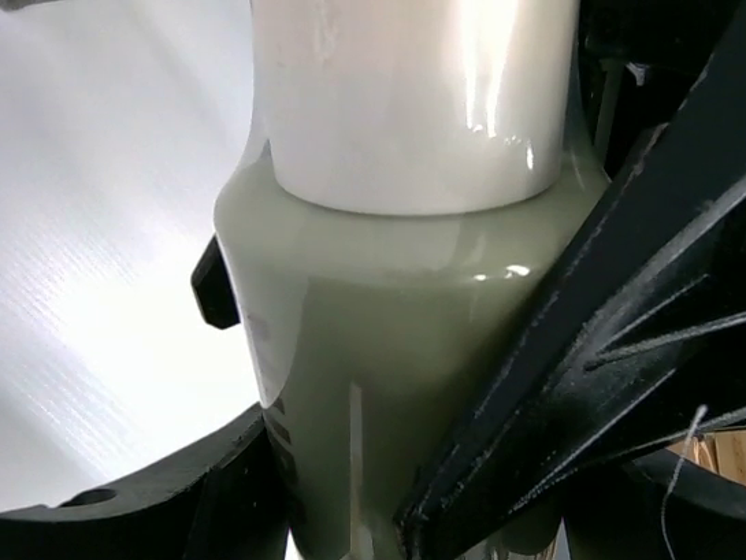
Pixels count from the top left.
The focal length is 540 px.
Looking at this frame, how far are the fingertips from the white-labelled container at <408, 107>? Answer: 3.9 inches
